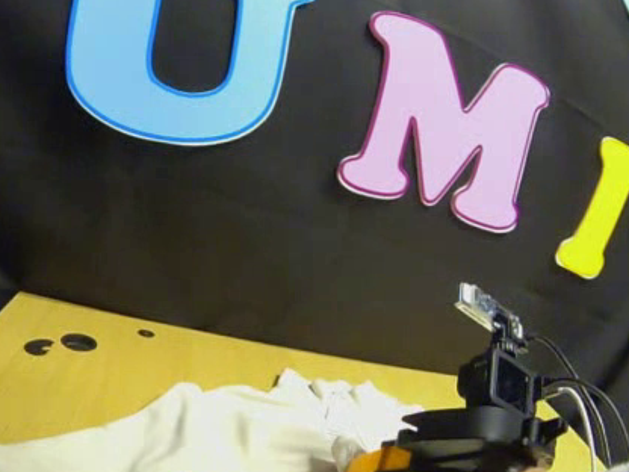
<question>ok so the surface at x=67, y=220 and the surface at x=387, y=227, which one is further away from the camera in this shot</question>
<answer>The surface at x=387, y=227</answer>
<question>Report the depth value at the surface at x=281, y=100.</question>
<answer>65.2 cm</answer>
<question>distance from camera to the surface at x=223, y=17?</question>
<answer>58.6 cm</answer>
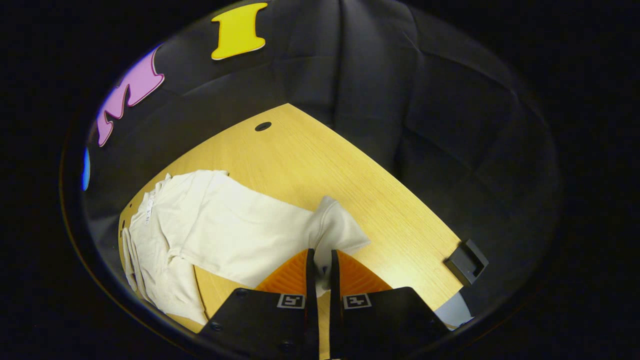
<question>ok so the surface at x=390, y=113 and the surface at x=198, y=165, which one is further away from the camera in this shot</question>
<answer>The surface at x=390, y=113</answer>
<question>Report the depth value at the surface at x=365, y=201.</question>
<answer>24.3 cm</answer>
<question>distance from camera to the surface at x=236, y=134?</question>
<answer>44.9 cm</answer>
